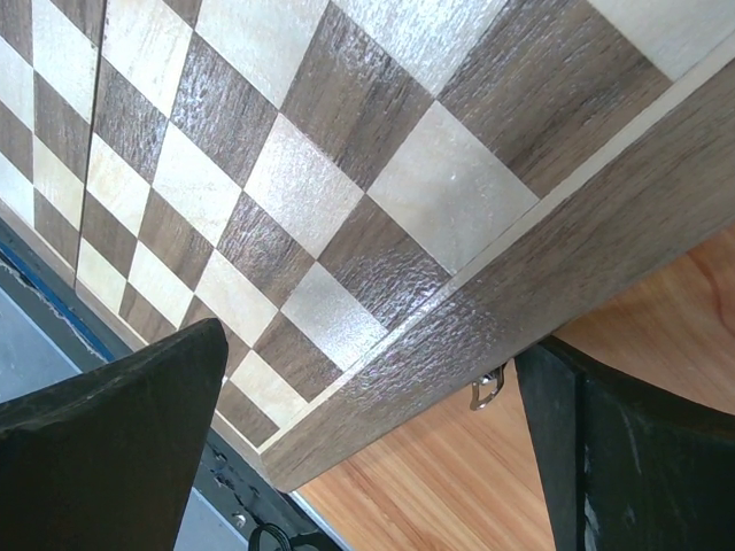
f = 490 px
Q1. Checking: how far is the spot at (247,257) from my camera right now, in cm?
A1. Close to 16.0 cm.

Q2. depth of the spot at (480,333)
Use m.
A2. It's roughly 0.126 m from the lens.

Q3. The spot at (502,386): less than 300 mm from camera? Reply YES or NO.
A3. YES

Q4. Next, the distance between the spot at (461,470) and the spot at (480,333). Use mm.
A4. Roughly 99 mm.

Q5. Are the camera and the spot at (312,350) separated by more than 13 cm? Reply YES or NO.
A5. YES

